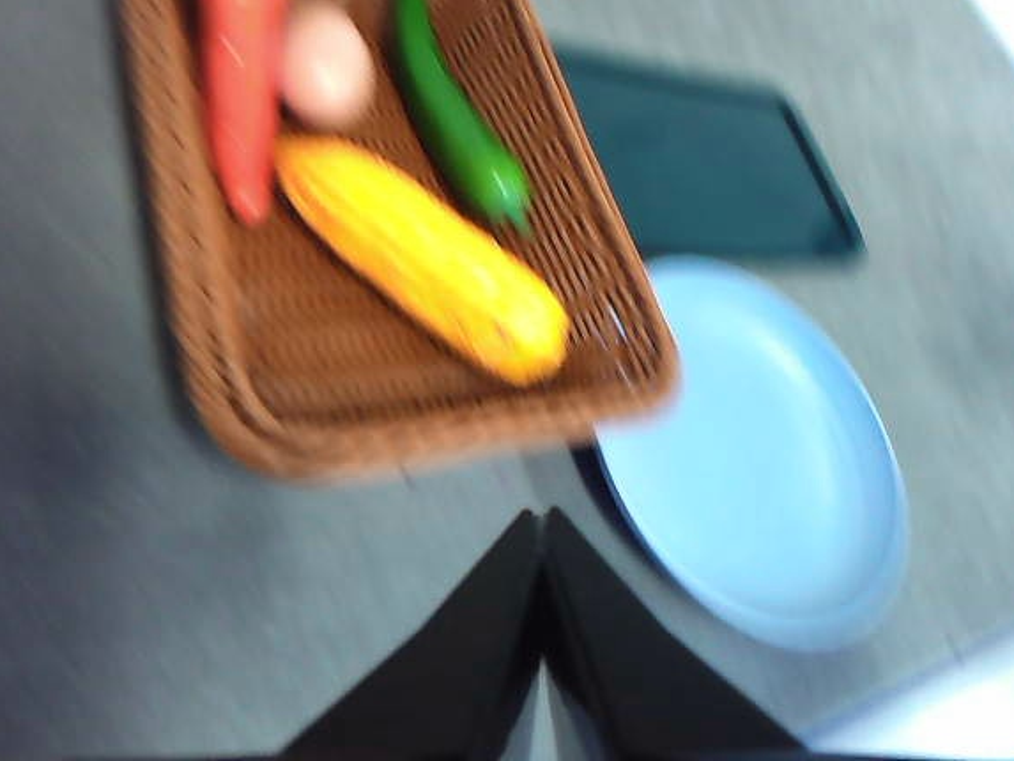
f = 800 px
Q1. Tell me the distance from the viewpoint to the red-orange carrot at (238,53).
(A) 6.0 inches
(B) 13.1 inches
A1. (B) 13.1 inches

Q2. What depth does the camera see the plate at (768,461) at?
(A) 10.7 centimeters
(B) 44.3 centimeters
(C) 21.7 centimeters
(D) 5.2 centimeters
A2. (B) 44.3 centimeters

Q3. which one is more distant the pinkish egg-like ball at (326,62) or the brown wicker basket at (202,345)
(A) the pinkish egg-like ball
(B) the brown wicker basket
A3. (A) the pinkish egg-like ball

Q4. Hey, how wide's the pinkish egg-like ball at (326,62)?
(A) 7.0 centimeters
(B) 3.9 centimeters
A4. (B) 3.9 centimeters

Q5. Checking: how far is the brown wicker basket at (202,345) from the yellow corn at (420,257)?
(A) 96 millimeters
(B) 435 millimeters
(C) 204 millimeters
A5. (A) 96 millimeters

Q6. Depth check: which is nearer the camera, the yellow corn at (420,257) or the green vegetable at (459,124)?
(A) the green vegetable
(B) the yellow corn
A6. (B) the yellow corn

